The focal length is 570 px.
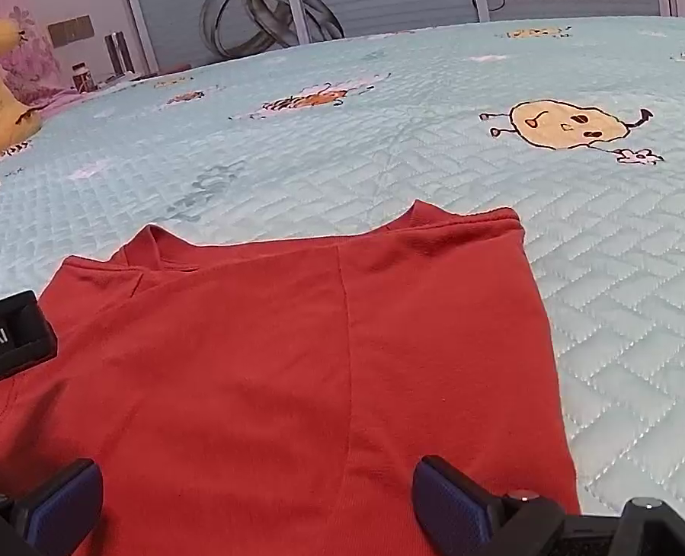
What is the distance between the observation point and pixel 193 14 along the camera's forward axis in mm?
2019

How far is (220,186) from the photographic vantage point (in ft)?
1.34

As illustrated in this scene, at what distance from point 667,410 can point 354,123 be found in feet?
1.23

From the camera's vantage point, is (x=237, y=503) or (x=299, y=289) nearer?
(x=237, y=503)

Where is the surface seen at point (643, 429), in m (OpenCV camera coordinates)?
(0.090, 0.042, 0.146)

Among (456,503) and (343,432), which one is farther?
(343,432)

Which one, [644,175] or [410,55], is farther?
[410,55]

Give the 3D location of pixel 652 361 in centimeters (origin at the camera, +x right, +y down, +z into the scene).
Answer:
(10.6, 2.5, 17.0)

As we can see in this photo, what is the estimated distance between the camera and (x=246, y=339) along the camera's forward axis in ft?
0.67

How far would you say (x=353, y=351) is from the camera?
0.623ft

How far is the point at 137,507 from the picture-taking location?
0.489ft

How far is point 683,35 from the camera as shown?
727 millimetres

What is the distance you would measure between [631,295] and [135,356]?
0.20 metres

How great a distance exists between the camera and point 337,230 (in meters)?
0.30

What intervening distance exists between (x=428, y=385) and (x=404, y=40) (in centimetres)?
90.2

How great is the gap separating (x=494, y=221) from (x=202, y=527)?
0.583ft

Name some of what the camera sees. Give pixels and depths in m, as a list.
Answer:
- rust-red shirt [261, 369]: 0.189 m

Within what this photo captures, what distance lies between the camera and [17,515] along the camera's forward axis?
81 mm
